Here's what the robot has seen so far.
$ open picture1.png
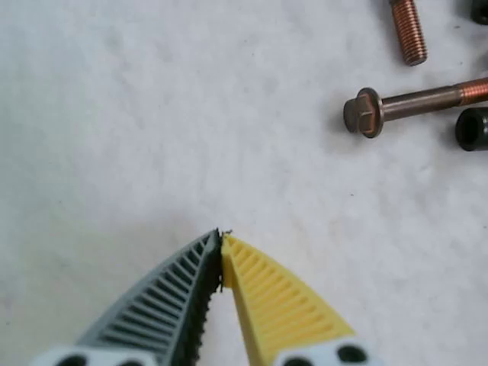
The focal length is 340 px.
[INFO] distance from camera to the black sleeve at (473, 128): 141 millimeters.
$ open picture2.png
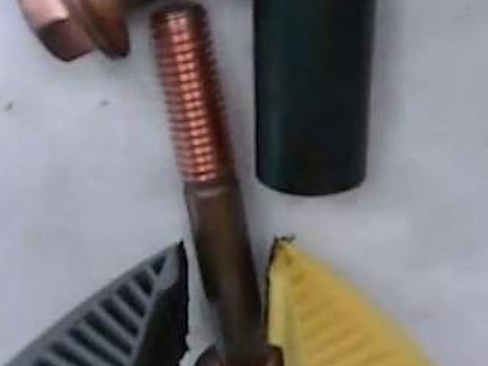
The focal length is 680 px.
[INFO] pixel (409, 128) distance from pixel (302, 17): 33 millimeters.
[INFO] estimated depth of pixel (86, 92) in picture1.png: 161 millimeters.
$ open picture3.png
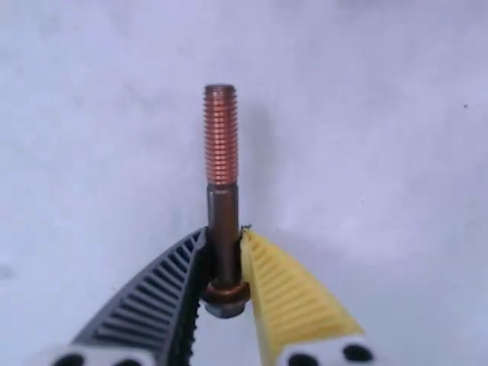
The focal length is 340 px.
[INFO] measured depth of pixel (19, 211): 160 millimeters.
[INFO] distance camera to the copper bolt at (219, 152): 115 millimeters.
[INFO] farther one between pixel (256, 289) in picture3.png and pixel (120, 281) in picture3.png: Pixel (120, 281) in picture3.png.
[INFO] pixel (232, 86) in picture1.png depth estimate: 157 millimeters.
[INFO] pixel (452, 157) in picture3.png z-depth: 129 millimeters.
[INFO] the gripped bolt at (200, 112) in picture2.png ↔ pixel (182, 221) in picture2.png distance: 30 millimeters.
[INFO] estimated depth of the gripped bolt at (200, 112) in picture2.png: 126 millimeters.
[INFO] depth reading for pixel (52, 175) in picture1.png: 154 millimeters.
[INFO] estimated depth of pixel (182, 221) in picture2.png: 146 millimeters.
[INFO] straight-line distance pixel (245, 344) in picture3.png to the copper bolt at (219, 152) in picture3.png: 111 millimeters.
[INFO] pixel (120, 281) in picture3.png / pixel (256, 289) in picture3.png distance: 95 millimeters.
